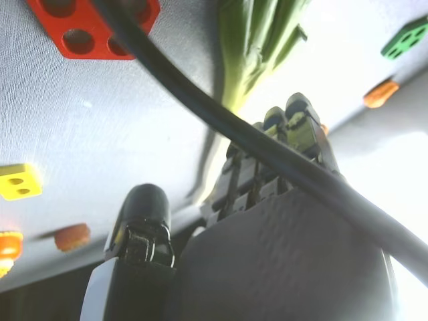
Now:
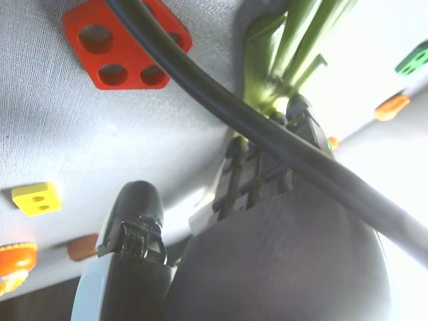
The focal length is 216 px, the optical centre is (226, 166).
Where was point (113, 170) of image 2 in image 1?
[93, 152]
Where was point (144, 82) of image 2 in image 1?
[114, 52]
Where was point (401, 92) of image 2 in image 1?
[390, 78]
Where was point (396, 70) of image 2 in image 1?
[382, 53]
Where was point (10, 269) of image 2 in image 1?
out of view
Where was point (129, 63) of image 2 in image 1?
[94, 29]
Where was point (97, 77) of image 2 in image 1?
[62, 44]
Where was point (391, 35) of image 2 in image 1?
[374, 12]
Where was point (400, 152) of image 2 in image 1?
[390, 140]
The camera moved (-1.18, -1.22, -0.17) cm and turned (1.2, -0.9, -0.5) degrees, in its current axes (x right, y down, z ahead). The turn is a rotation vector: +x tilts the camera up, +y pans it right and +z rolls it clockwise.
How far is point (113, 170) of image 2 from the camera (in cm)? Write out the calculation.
Match in image 1: (93, 152)
Lens distortion: small
Corrected for the turn = (93, 152) rotated by (-1.2, 0.9, 0.5) degrees = (98, 156)
Disparity in x = 98 − 113 = -15 px
Pixels from centre = 98 − 226 = -128 px
Depth = (focal length × move right − pixels from centre × move ahead) ÷ disparity = (216 × (-1.18) − (-128) × (-0.17)) ÷ (-15) = (-254.88 − 21.76) ÷ (-15) = -276.64 ÷ (-15) = 18.4 cm
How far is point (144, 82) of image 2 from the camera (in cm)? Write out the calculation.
Match in image 1: (114, 52)
Lens distortion: small
Corrected for the turn = (114, 52) rotated by (-1.2, 0.9, 0.5) degrees = (120, 58)
Disparity in x = 120 − 144 = -24 px
Pixels from centre = 120 − 226 = -106 px
Depth = (focal length × move right − pixels from centre × move ahead) ÷ disparity = (216 × (-1.18) − (-106) × (-0.17)) ÷ (-24) = (-254.88 − 18.02) ÷ (-24) = -272.9 ÷ (-24) = 11.4 cm
